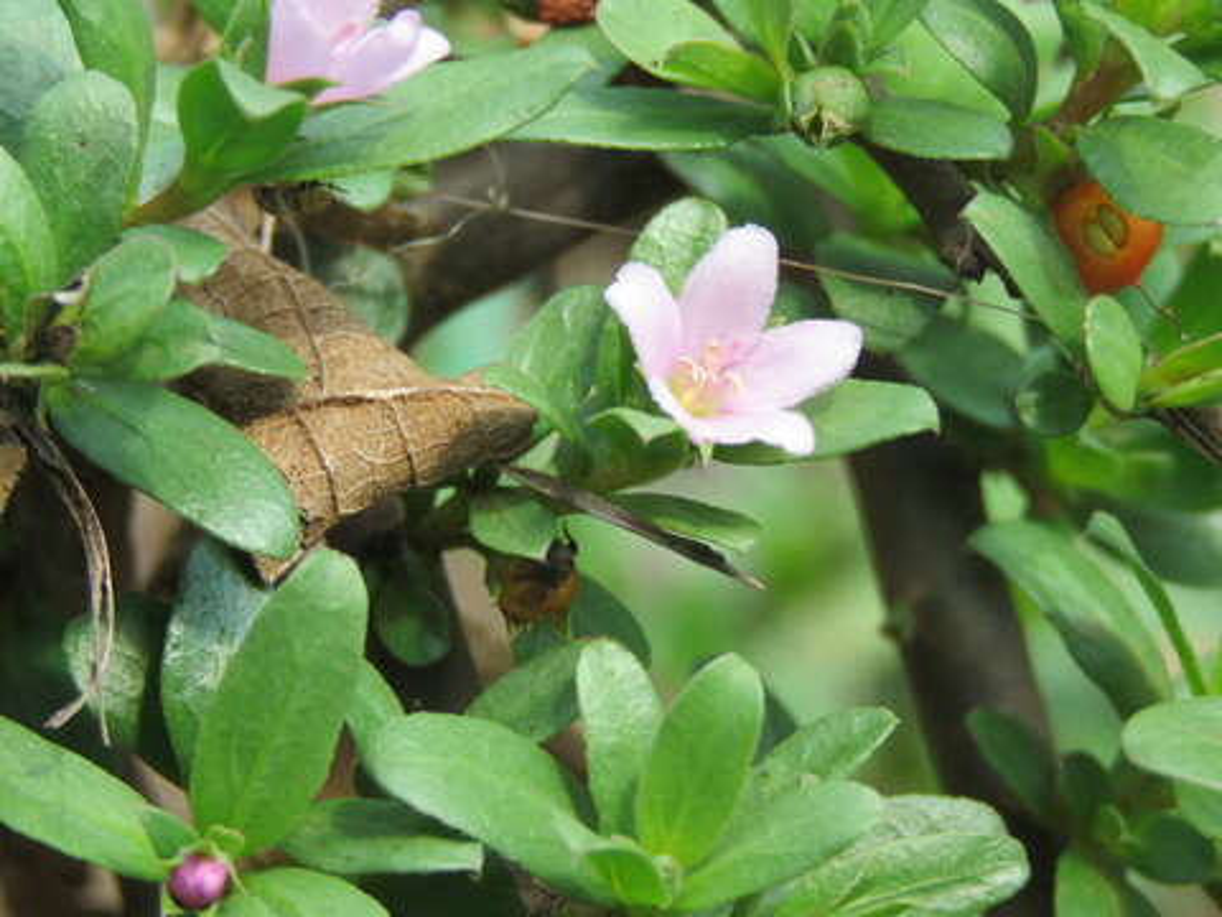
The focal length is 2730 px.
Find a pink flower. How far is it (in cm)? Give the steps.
Pixel: (731, 345)
Edges: (622, 268), (813, 431)
Size in pixels = sqrt((813 - 622)**2 + (431 - 268)**2) = 251 px
Physical size ~ 1.6 cm
Depth = focal length * physical size / size in pixels = 2730 * 1.6 / 251 = 17.4 cm
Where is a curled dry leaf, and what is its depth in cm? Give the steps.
Pixel: (344, 396)
Edges: (199, 286), (454, 475)
Size in pixels = sqrt((454 - 199)**2 + (475 - 286)**2) = 317 px
Physical size ~ 2.0 cm
Depth = focal length * physical size / size in pixels = 2730 * 2.0 / 317 = 17.2 cm
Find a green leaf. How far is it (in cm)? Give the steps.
Pixel: (434, 113)
Edges: (258, 177), (591, 59)
Size in pixels = sqrt((591 - 258)**2 + (177 - 59)**2) = 353 px
Physical size ~ 2.1 cm
Depth = focal length * physical size / size in pixels = 2730 * 2.1 / 353 = 16.2 cm
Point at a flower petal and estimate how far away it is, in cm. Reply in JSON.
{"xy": [795, 362], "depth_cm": 17.0}
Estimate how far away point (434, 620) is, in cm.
17.9
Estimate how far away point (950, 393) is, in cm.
21.1
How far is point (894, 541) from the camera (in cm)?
22.5
